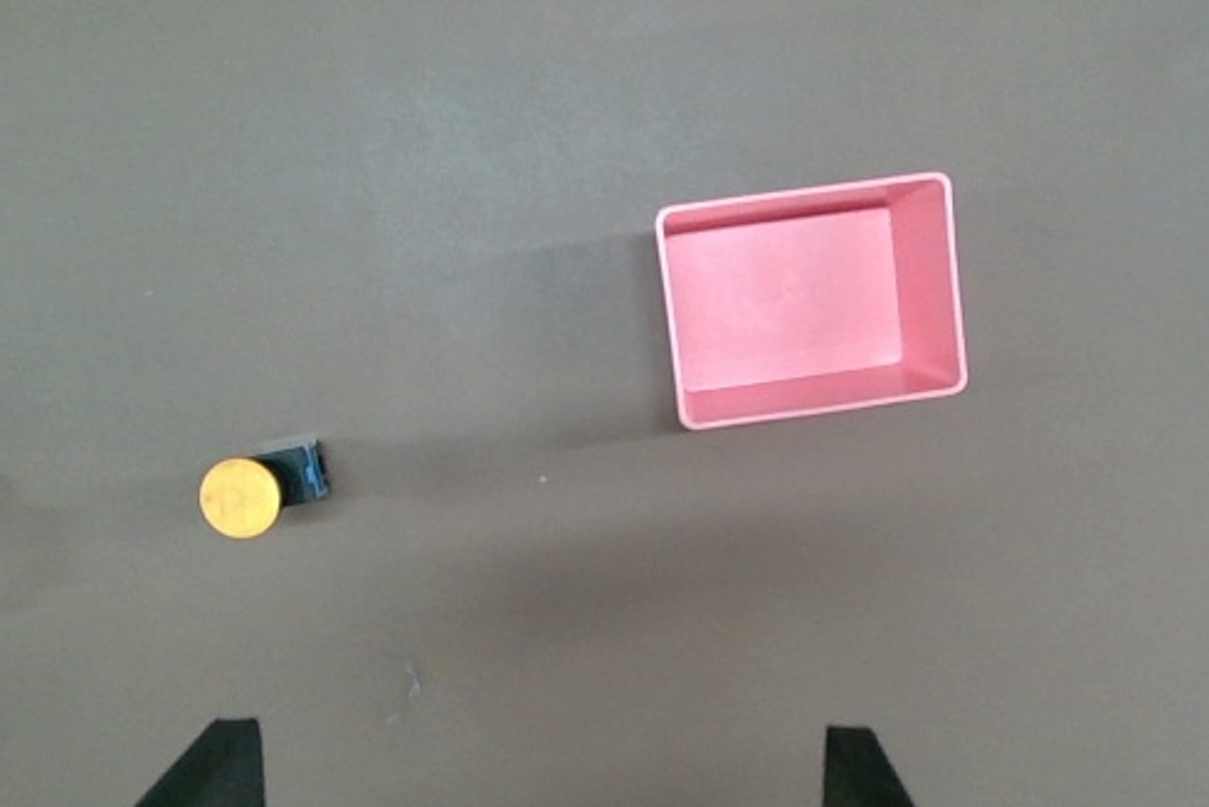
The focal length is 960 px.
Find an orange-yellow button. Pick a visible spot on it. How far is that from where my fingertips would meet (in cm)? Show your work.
Where the fingertips would meet: pixel (552, 751), depth ≈ 16.4 cm
Orange-yellow button: pixel (240, 497), depth ≈ 45.4 cm
Forward = object depth - fingertip depth = 45.4 - 16.4 = 29.0 cm
Right of the fingertips ≈ -16.8 cm
Down from the fingertips ≈ -1.5 cm
Straight-line distance = sqrt(forward^2 + right^2 + down^2) = sqrt(29.0^2 + (-16.8)^2 + (-1.5)^2) = 33.5 cm
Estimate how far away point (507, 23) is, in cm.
50.7
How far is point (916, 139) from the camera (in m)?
0.52
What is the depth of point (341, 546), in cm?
53.7
